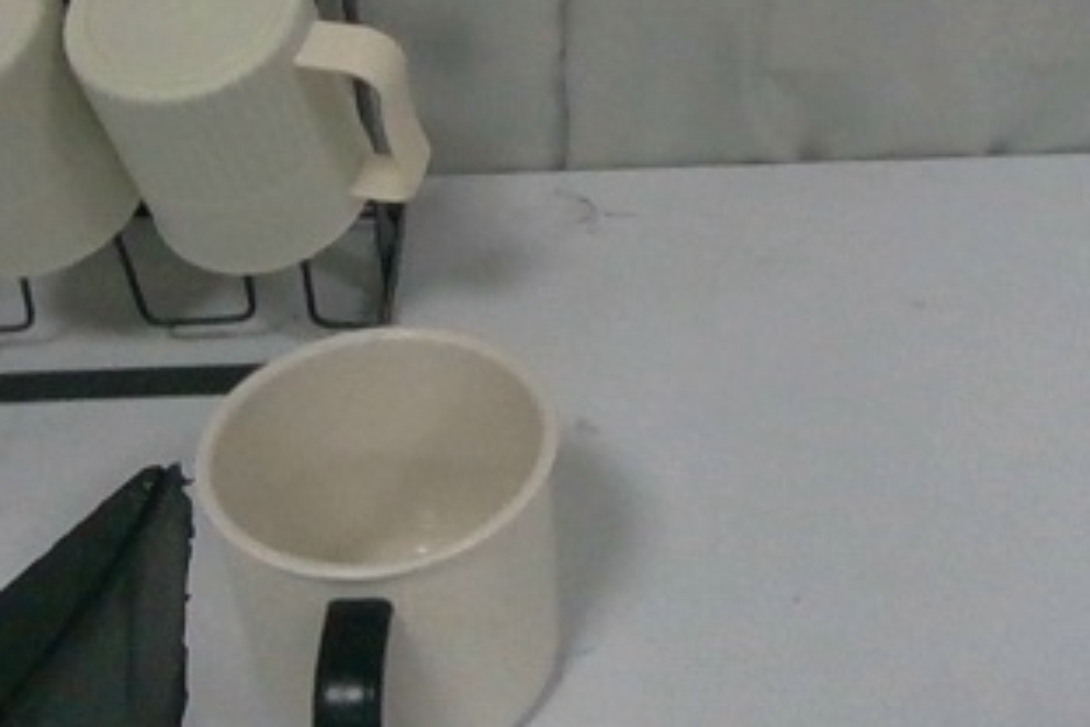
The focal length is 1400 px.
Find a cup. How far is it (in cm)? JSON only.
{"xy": [372, 477], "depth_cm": 42.9}
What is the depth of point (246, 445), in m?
0.380
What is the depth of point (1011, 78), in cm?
61.7
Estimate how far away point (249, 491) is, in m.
0.378
